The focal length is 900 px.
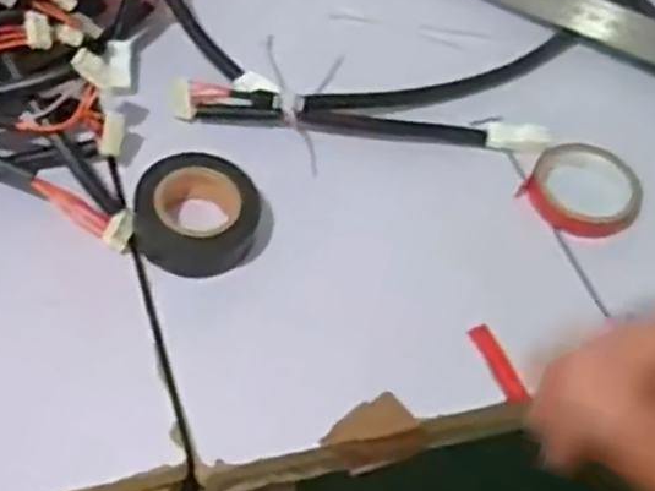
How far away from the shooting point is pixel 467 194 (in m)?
0.429

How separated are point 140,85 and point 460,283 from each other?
0.182 m

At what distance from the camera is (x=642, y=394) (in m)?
0.275

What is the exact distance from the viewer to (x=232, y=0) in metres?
0.480

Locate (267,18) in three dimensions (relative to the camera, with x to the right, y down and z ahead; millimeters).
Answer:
(-32, -120, 474)

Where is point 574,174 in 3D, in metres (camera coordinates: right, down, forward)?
(0.111, -0.033, 0.434)

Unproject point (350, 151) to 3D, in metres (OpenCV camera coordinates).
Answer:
(0.010, -0.045, 0.432)

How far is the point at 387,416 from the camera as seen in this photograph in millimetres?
361

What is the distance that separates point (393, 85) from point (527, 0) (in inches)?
3.68

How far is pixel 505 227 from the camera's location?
0.420 metres

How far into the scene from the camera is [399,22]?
0.484 meters

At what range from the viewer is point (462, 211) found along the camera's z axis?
1.390 feet

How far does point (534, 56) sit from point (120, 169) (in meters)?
0.219

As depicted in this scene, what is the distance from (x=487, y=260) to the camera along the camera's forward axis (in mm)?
413

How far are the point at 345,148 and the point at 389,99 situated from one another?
0.041 meters

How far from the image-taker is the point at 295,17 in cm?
47.7
